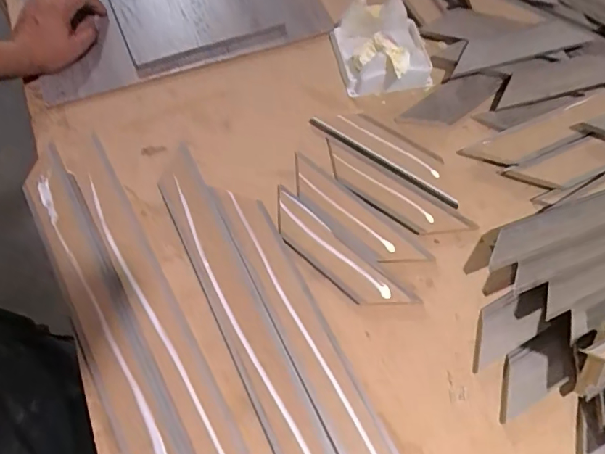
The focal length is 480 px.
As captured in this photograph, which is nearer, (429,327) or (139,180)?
(429,327)

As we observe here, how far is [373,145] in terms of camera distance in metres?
0.55

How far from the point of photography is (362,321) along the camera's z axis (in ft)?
1.52

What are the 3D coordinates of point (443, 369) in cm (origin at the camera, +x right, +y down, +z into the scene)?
(13.2, 13.3, 44.5)

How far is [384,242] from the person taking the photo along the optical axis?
0.49m

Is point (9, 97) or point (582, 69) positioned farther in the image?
point (9, 97)

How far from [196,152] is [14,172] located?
46.20 inches

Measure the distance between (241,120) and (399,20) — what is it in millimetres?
252

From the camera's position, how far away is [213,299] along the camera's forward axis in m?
0.47

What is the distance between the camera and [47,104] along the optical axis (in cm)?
55.0

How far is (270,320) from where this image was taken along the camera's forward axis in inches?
18.15

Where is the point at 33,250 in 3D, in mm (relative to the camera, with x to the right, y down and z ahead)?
(-795, 70, 1409)

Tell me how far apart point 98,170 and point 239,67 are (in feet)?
0.69

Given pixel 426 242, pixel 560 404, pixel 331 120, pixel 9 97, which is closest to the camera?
pixel 560 404

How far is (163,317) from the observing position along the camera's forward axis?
455 mm

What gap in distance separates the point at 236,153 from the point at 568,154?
374 millimetres

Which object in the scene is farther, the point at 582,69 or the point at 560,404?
the point at 582,69

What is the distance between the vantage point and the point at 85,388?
0.42 meters

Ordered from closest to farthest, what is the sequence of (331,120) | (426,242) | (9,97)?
1. (426,242)
2. (331,120)
3. (9,97)

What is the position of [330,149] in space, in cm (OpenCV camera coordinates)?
(3.2, -8.8, 54.6)

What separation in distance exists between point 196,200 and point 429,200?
25.1 cm

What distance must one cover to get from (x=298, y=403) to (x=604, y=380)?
0.832ft

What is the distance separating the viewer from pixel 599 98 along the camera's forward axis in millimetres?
573
